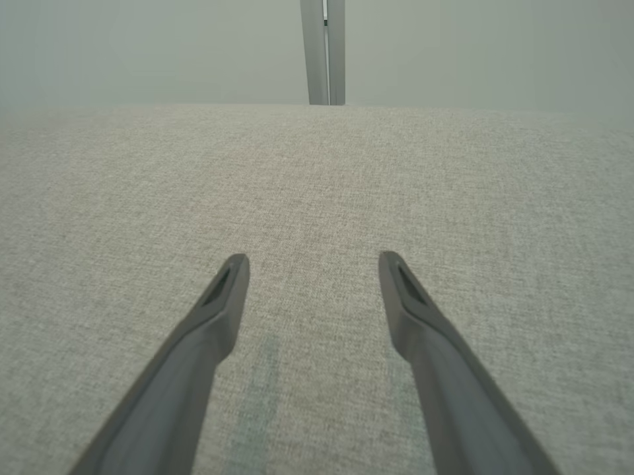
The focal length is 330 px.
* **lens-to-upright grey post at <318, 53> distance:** 58.0 centimeters
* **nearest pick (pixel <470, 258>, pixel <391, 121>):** pixel <470, 258>
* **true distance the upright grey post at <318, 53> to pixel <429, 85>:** 20.3 centimeters
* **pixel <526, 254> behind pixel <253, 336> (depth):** 2.3 centimeters
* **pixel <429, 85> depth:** 57.3 centimeters
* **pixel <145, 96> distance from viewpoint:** 70.4 centimeters
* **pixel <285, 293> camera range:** 14.2 centimeters
